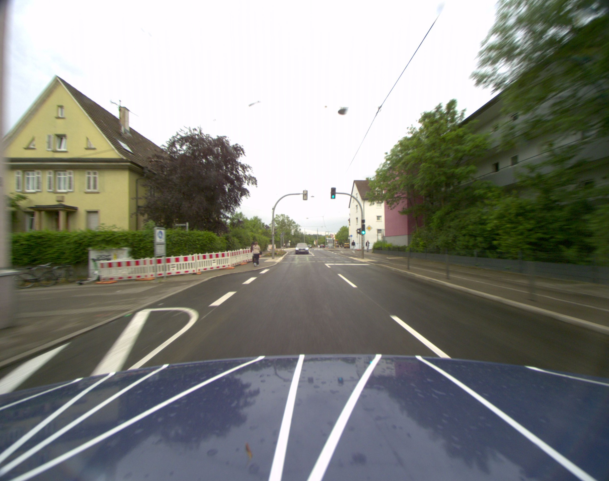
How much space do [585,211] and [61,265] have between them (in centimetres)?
2537

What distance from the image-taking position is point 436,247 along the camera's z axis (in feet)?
55.5

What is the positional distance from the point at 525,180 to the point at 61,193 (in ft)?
95.8

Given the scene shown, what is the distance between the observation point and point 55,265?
42.0ft

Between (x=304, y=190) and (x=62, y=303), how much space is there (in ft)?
53.5

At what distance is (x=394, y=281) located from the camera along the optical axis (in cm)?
942

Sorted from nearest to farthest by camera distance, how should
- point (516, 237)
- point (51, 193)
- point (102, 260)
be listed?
point (516, 237) < point (102, 260) < point (51, 193)

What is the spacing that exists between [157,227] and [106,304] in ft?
35.8

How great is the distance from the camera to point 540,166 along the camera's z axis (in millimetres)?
10060

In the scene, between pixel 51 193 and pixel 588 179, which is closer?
pixel 588 179

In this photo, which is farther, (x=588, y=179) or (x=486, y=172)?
(x=486, y=172)

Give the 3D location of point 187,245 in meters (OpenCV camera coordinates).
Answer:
(-7.29, 0.35, 14.02)

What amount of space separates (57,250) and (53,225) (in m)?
7.27

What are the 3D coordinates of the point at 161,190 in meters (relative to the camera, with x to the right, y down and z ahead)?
(-10.13, -3.50, 15.99)

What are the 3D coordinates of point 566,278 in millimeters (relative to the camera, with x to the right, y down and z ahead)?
(9718, 1429, 8516)

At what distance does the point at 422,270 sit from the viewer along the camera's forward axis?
39.9ft

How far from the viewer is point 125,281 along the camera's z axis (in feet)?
35.5

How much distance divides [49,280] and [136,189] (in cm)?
933

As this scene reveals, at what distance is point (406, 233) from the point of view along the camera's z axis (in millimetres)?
23150

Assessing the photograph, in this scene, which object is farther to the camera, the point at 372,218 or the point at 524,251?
the point at 372,218

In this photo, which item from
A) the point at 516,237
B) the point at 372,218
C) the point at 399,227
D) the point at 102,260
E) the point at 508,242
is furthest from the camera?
the point at 372,218

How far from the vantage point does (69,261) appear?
12.6m

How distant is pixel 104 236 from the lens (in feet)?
41.2
